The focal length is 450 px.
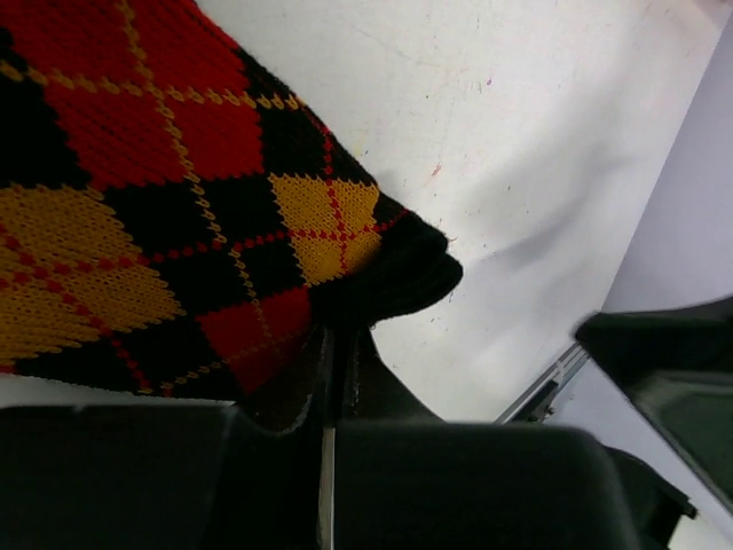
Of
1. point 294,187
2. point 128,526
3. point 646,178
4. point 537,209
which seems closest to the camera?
point 128,526

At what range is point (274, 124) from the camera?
3.81 inches

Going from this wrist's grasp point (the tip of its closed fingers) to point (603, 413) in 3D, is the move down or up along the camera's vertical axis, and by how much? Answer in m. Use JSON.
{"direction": "down", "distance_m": 0.199}

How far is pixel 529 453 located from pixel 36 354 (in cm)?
9.4

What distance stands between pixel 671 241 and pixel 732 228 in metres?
0.06

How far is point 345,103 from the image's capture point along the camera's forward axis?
0.408ft

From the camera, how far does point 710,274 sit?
57.0 cm

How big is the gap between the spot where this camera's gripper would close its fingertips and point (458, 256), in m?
0.09

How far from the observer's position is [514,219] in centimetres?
25.2

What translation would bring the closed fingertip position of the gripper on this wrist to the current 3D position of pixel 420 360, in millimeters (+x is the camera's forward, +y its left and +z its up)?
(86, -35, -25)

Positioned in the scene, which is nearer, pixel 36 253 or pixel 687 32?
pixel 36 253

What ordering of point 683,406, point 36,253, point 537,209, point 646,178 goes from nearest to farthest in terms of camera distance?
point 36,253, point 683,406, point 537,209, point 646,178

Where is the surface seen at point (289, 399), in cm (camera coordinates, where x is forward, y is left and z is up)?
(8.2, 1.4, -2.2)

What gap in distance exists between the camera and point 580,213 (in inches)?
13.53

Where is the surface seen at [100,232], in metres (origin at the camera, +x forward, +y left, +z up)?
(0.084, 0.050, 0.009)

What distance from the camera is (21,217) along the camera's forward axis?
7.6cm

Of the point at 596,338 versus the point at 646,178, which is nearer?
the point at 596,338

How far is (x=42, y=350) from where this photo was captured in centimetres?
8.7

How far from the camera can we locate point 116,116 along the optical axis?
0.08 m

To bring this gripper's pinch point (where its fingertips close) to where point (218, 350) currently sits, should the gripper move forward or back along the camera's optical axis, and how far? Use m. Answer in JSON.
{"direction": "back", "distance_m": 0.036}

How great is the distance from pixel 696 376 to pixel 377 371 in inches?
4.46

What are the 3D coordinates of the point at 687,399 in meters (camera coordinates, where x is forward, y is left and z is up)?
(0.141, -0.103, -0.039)

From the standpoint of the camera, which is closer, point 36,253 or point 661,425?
point 36,253

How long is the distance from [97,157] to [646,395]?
163 millimetres

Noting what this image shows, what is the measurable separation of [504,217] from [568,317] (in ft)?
0.95

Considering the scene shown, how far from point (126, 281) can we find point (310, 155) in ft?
0.16

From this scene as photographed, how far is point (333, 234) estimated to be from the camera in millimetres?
121
